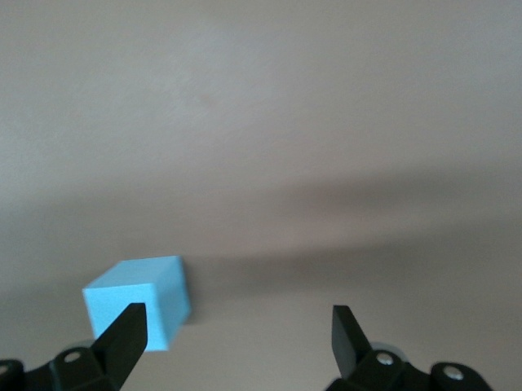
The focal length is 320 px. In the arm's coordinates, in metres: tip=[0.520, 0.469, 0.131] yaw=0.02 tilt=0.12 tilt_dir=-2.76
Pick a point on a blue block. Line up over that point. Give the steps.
Blue block: at (152, 281)
Going straight down, the gripper lands at: (265, 239)
Gap right in the image ~ -0.085 m
Gap up in the image ~ -0.021 m
Image right, in the arm's axes = (cos(yaw), sin(yaw)) = (cos(0.02), sin(0.02)) = (1.000, 0.020)
Image up, in the arm's axes = (-sin(yaw), cos(yaw)) = (-0.020, 1.000)
Move = gap right * image right + gap up * image up = -0.085 * (1.000, 0.020) + (-0.021) * (-0.020, 1.000) = (-0.085, -0.023) m
Target = tip + move = (0.520, 0.469) + (-0.085, -0.023) = (0.435, 0.446) m
Length of the move = sqrt((-0.085)**2 + (-0.023)**2) = 0.088 m
Lined up before moving (within 0.02 m)? 0.088 >= 0.02, so no
